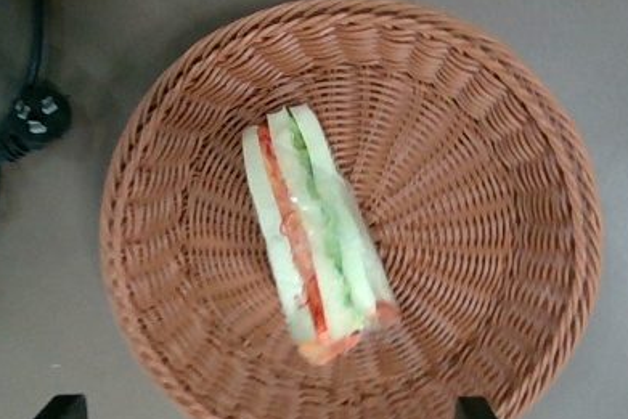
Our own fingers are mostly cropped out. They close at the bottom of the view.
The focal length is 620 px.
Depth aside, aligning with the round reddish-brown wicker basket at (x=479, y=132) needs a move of eleven centimetres right and six centimetres up.
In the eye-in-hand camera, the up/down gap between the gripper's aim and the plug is seven centimetres up.
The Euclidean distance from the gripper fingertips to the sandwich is sixteen centimetres.
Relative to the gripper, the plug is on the left.
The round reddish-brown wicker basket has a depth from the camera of thirty-nine centimetres.
